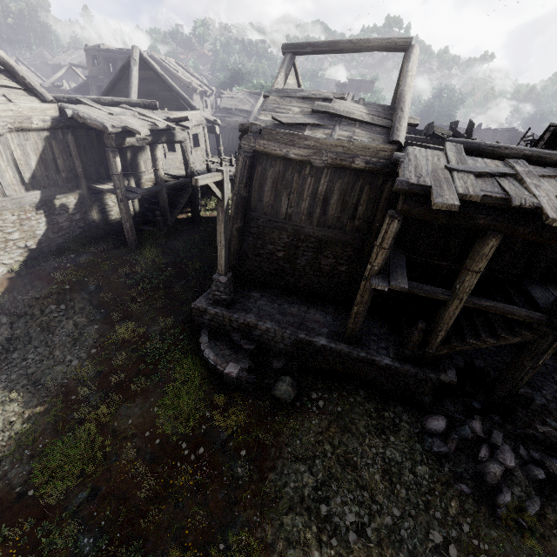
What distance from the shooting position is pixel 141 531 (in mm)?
6355

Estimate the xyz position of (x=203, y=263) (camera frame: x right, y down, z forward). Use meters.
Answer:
(-3.78, -0.76, 13.98)

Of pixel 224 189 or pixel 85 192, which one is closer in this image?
pixel 224 189

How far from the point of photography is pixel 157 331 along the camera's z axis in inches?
421

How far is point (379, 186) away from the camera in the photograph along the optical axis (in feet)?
29.2

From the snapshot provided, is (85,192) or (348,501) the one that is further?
(85,192)

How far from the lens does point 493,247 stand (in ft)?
22.0

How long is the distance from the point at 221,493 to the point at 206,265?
944 centimetres

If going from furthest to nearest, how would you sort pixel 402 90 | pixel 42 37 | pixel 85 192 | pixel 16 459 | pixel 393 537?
1. pixel 42 37
2. pixel 85 192
3. pixel 402 90
4. pixel 16 459
5. pixel 393 537

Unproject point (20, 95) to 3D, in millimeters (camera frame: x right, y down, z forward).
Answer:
(-9483, -6732, 10234)

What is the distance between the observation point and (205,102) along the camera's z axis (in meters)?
36.1

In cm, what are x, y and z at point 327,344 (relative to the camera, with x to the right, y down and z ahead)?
(159, 213, 901)

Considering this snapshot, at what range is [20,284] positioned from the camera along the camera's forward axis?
33.8 ft

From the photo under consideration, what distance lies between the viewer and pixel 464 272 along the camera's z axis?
721 centimetres

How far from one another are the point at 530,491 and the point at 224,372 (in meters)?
8.71

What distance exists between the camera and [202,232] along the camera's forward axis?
52.0 feet

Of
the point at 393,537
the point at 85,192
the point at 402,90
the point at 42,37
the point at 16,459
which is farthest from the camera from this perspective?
the point at 42,37

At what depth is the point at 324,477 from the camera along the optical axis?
24.2 feet

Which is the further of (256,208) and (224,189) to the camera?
(256,208)

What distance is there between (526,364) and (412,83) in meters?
9.31

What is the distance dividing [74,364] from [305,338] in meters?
7.84

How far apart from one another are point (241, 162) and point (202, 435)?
8.70m

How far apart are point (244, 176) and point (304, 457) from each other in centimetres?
898
